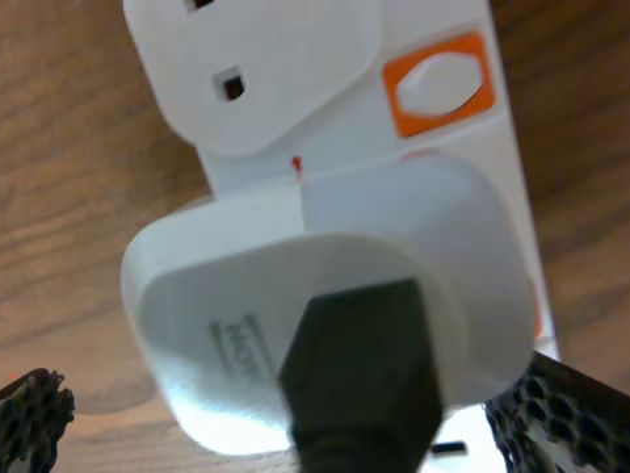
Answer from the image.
<question>Robot, how far are your fingertips from the orange switch at x=439, y=86? Use a full sentence.</question>
<answer>Right now, the orange switch at x=439, y=86 is 7.5cm from the gripper tips.</answer>
<question>How should I move — left/right, up/down — so the gripper aims at the white plug at x=222, y=327? Use a full sentence.</question>
<answer>Along its own axes, the gripper should go toward the white plug at x=222, y=327 by 0.5cm left and 2.8cm up.</answer>
